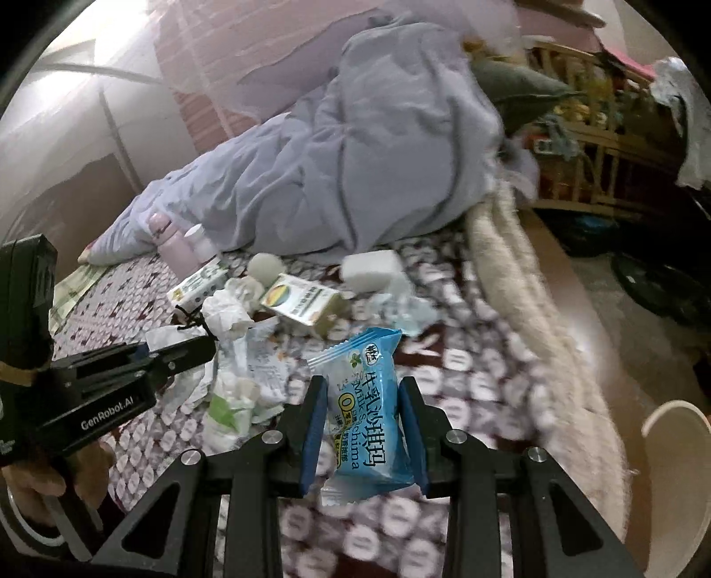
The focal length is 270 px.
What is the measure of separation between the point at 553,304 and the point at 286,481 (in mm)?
241

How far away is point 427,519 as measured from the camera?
0.138 metres

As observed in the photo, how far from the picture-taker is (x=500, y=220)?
0.247m

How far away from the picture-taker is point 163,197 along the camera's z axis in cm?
63.9

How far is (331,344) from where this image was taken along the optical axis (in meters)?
0.283

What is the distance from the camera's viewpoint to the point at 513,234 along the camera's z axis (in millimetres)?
233

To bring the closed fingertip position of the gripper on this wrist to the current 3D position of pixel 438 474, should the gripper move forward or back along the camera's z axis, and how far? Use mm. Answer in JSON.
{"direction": "back", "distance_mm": 64}

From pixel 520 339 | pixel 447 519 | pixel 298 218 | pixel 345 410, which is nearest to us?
pixel 345 410

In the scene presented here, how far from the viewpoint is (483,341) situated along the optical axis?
219 mm

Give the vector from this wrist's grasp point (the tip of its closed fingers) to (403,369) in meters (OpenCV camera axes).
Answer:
(0.038, 0.009, 0.100)

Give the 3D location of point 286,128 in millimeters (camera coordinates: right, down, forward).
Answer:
(-118, -311, 366)

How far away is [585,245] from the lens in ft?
2.510

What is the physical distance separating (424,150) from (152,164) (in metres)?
2.135

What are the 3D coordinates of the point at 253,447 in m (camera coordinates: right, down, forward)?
(-0.031, 0.040, 0.072)

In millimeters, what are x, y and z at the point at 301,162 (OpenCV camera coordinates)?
(-74, -206, 321)

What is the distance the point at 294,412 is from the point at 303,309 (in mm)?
205

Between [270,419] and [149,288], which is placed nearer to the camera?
[270,419]

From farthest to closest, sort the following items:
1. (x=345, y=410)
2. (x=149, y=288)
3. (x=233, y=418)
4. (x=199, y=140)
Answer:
1. (x=199, y=140)
2. (x=149, y=288)
3. (x=233, y=418)
4. (x=345, y=410)

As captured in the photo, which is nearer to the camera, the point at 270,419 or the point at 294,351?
the point at 270,419

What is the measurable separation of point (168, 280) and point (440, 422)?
2.254 feet

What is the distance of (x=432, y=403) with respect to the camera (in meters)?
0.199

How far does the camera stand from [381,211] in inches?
11.27

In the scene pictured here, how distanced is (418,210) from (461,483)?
0.274m

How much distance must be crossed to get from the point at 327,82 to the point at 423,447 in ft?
1.820

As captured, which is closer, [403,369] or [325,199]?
[403,369]

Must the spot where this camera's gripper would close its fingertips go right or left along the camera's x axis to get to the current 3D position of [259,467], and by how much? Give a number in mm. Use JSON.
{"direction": "left", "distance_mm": 28}

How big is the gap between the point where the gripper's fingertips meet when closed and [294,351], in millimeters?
180
